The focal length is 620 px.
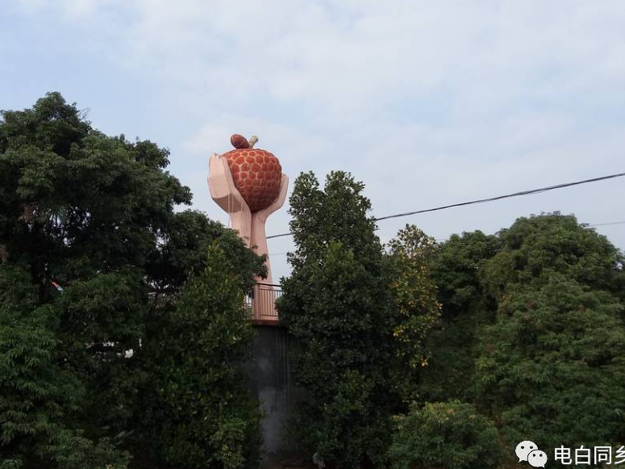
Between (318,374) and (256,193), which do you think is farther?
(256,193)

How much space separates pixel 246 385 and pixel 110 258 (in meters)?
2.95

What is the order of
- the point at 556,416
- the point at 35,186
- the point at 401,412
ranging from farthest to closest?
the point at 401,412, the point at 556,416, the point at 35,186

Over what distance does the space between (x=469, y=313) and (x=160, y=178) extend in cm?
819

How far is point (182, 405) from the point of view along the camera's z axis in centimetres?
903

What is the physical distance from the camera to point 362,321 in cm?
1038

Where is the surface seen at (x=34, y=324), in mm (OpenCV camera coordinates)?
(-3409, 1107, 7464)

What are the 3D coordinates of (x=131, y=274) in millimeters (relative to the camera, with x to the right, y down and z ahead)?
(-2647, 588, 8924)

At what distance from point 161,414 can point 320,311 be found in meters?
3.08

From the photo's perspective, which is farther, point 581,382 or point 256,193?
point 256,193

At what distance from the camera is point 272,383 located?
11.6m

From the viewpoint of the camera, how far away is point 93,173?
8149 mm

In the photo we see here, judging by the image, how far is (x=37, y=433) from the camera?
685 centimetres

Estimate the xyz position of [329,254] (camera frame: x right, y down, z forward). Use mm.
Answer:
(289, 347, 10639)

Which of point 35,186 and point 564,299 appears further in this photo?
point 564,299

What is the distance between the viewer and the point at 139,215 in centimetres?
973

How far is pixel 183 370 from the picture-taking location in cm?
913

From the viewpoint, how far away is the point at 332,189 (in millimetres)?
11665

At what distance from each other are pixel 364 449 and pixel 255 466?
6.35ft

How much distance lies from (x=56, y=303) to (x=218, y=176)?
537 cm

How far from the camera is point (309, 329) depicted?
35.1 ft

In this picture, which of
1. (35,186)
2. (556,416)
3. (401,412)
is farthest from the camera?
(401,412)

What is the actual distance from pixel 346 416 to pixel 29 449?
4.98 m
